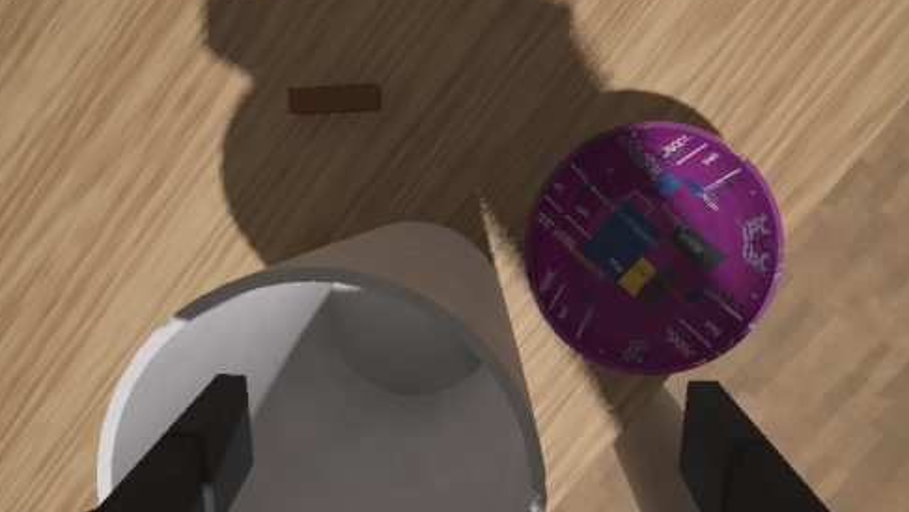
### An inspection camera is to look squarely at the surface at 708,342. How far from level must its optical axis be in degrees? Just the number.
26

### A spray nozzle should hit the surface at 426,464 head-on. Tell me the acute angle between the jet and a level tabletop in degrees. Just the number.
2

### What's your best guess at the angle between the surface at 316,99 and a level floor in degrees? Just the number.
2

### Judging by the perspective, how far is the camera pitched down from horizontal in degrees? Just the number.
80

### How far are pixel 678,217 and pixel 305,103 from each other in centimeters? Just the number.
24.7

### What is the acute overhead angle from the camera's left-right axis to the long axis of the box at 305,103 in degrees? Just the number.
3

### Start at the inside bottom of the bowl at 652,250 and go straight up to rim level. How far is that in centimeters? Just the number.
4.7

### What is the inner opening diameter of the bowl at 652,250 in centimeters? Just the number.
13.9

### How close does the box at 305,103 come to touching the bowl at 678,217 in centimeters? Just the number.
11.5

